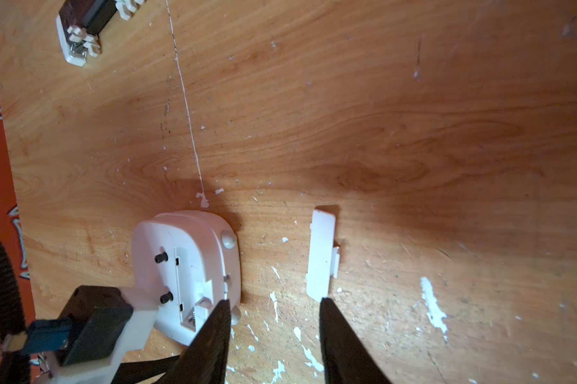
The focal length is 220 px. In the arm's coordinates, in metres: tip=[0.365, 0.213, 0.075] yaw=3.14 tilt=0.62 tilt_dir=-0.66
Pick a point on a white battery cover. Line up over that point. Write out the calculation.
White battery cover: pixel (323, 254)
Where the gripper would land: (319, 263)
Offset right in the image ≈ 0.002 m
Offset up in the image ≈ 0.007 m
Image right, in the arm's axes = (cos(yaw), sin(yaw)) = (cos(3.14), sin(3.14)) = (-1.000, 0.002)
Image up, in the arm's axes = (-sin(yaw), cos(yaw)) = (-0.002, -1.000)
Move = offset right × image right + offset up × image up = 0.002 × (-1.000, 0.002) + 0.007 × (-0.002, -1.000) = (-0.002, -0.007) m
New position = tip + move = (0.365, 0.213) + (-0.002, -0.007) = (0.363, 0.206) m
Distance to move = √((-0.002)² + (-0.007)²) = 0.007 m
Already lined up (within 0.02 m)? 0.007 < 0.02, so yes
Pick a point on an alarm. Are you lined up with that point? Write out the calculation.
Alarm: pixel (187, 240)
Where the gripper would land: (319, 263)
Offset right in the image ≈ -0.085 m
Offset up in the image ≈ 0.011 m
Image right, in the arm's axes = (cos(yaw), sin(yaw)) = (cos(3.14), sin(3.14)) = (-1.000, 0.002)
Image up, in the arm's axes = (-sin(yaw), cos(yaw)) = (-0.002, -1.000)
Move = offset right × image right + offset up × image up = -0.085 × (-1.000, 0.002) + 0.011 × (-0.002, -1.000) = (0.085, -0.011) m
New position = tip + move = (0.365, 0.213) + (0.085, -0.011) = (0.450, 0.202) m
Distance to move = √(0.085² + (-0.011)²) = 0.086 m
Lined up (within 0.02 m)? 0.086 ≥ 0.02, so no
